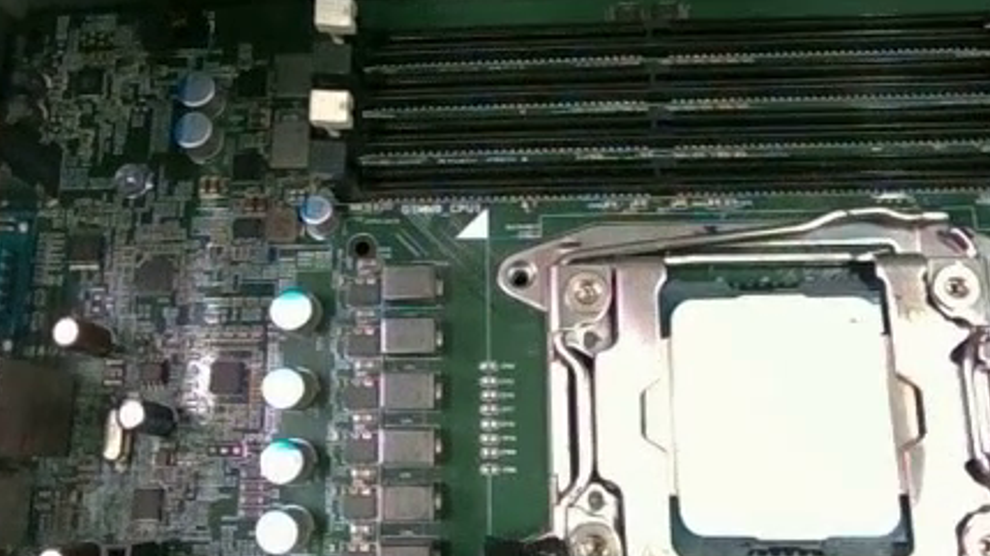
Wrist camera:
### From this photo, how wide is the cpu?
approximately 39 millimeters

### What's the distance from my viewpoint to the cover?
approximately 168 millimeters

